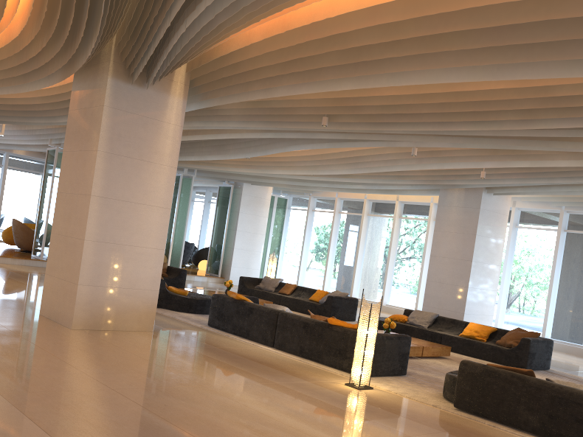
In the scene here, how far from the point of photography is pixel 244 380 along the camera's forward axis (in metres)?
7.33

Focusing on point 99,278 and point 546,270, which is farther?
point 546,270

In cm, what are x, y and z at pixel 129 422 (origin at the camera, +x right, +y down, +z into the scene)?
(-128, 162, 518)

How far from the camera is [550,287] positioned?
52.6 feet

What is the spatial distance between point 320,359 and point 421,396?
5.77 ft

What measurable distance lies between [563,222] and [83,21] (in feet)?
41.5

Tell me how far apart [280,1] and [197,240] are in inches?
923

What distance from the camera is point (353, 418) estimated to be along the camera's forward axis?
20.6 ft

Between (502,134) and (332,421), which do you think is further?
(502,134)

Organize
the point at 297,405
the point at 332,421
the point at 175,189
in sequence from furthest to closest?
the point at 175,189
the point at 297,405
the point at 332,421

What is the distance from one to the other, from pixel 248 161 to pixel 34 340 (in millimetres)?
10991

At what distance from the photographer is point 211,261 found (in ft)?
75.7

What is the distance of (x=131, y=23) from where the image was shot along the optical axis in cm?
825

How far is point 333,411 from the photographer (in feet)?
21.1

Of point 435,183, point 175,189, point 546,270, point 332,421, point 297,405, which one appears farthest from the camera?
point 175,189

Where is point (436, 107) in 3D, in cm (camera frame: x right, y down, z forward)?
(197, -151, 889)

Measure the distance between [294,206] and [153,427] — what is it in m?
19.5

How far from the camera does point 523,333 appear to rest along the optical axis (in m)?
11.9

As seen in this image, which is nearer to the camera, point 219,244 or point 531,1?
point 531,1

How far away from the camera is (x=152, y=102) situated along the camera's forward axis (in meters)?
9.72

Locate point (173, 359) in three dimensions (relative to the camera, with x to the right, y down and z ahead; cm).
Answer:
(-144, 173, 801)

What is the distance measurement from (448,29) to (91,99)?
5.55 metres

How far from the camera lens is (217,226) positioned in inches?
909
